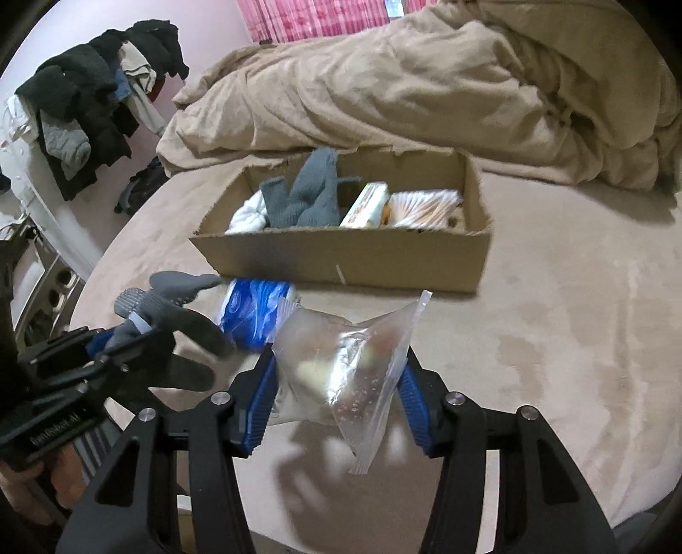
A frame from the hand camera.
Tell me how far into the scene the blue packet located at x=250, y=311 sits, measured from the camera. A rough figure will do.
It's 20 cm away.
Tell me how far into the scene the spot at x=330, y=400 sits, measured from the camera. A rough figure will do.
It's 10 cm away.
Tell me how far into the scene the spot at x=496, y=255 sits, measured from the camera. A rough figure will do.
It's 21 cm away.
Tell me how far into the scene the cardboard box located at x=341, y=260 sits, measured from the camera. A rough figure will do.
It's 19 cm away.
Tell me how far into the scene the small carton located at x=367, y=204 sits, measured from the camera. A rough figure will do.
It's 21 cm away.
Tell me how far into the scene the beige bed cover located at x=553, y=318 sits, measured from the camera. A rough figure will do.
It's 16 cm away.
